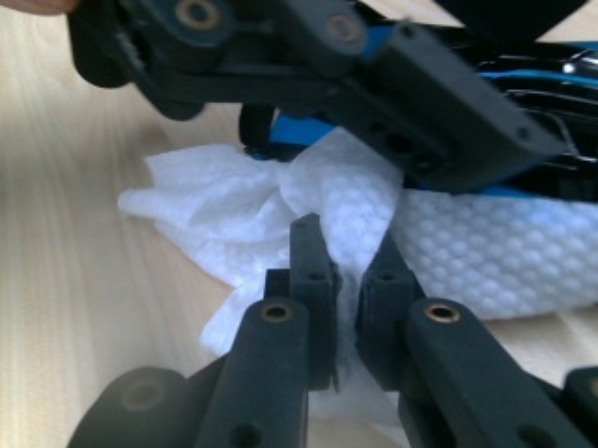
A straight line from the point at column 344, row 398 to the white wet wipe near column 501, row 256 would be 45 mm long.
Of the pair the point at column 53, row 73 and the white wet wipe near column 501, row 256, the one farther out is the point at column 53, row 73.
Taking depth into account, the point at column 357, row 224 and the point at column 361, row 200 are 6 mm apart.
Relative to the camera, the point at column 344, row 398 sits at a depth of 82 mm.
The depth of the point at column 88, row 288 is 138 mm.
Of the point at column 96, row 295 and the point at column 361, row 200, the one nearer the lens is the point at column 361, row 200.
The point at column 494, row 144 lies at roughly 70 mm from the camera.
